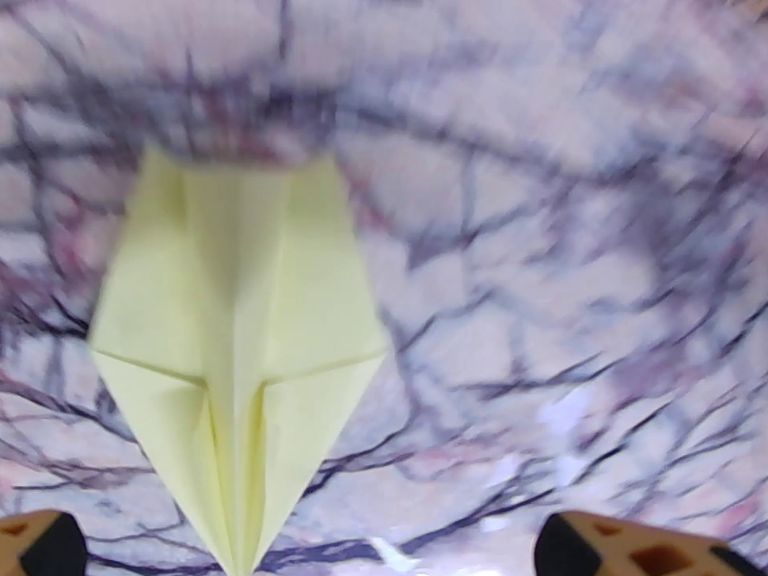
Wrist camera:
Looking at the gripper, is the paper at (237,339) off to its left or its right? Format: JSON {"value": "left"}
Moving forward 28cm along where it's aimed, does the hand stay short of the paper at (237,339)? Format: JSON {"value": false}
